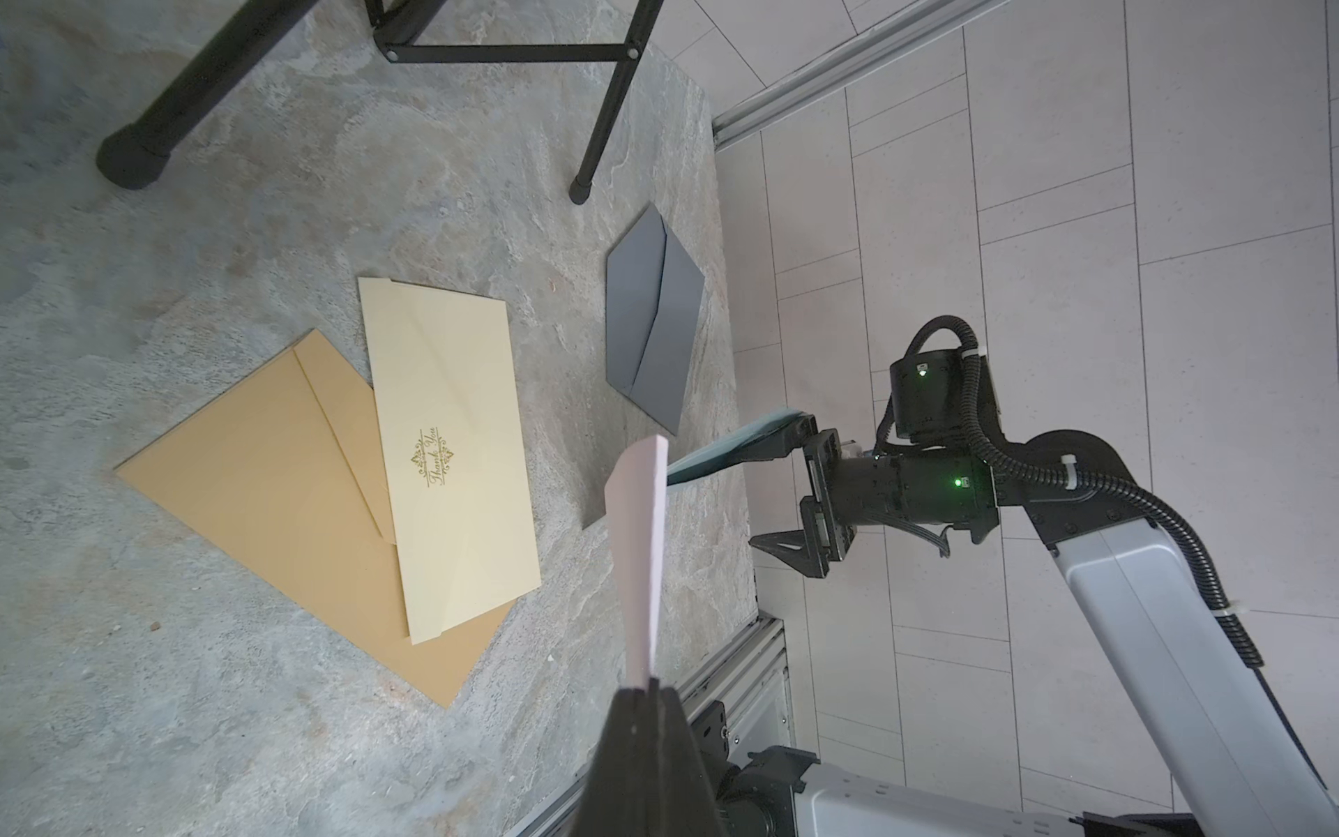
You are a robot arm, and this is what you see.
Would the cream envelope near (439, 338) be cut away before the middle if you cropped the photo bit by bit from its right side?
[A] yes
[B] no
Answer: [B] no
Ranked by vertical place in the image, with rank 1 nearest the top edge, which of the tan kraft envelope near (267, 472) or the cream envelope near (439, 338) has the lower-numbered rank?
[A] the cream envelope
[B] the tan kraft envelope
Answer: [A] the cream envelope
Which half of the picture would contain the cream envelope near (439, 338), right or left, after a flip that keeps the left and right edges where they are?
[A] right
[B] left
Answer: [B] left
